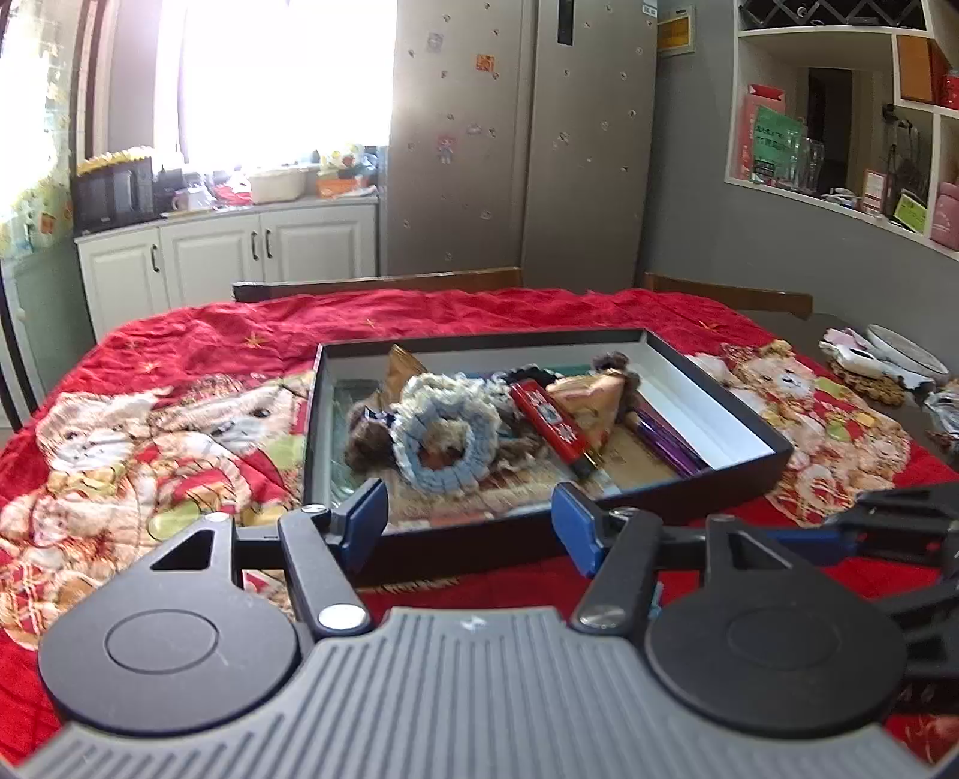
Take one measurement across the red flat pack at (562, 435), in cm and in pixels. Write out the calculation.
True span ≈ 8.2 cm
Opposite edges: (515, 381), (593, 471)
Span in the image = √((593 − 515)² + (471 − 381)²) = 119 px
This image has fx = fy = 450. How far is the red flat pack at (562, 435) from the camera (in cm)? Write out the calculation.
Distance = focal length × true span ÷ span in the image = 450 × 8.2 ÷ 119 = 31.0 cm
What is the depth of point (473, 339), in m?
0.395
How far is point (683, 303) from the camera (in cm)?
63.4
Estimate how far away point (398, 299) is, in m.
0.546
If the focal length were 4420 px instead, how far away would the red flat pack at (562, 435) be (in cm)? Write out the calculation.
Distance = focal length × true span ÷ span in the image = 4420 × 8.2 ÷ 119 = 304.6 cm
